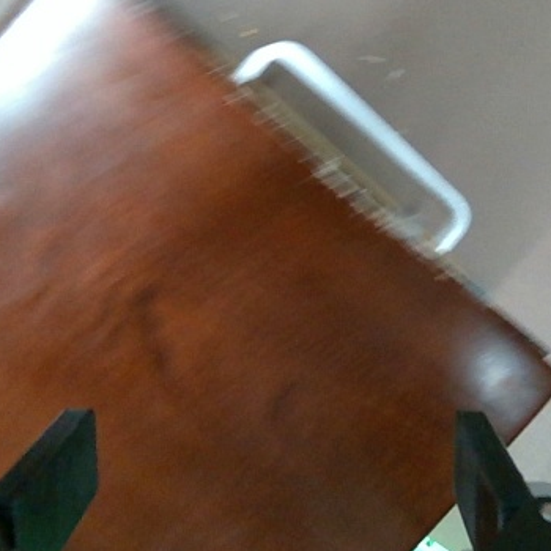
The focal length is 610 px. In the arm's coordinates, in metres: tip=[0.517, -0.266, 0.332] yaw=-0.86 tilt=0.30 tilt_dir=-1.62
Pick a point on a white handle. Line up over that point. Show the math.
White handle: at (290, 55)
Where the gripper would land: (231, 248)
Error right in the image: about 0.051 m
Error up in the image: about 0.082 m
Image right, in the arm's axes = (cos(yaw), sin(yaw)) = (cos(-0.86), sin(-0.86)) = (0.652, -0.758)
Image up, in the arm's axes = (-sin(yaw), cos(yaw)) = (0.758, 0.652)
Move = error right * image right + error up * image up = 0.051 * (0.652, -0.758) + 0.082 * (0.758, 0.652) = (0.095, 0.015) m
New position = tip + move = (0.517, -0.266) + (0.095, 0.015) = (0.612, -0.251) m
Length of the move = sqrt(0.095^2 + 0.015^2) = 0.096 m
Lined up already (within 0.02 m)? 0.096 >= 0.02, so no
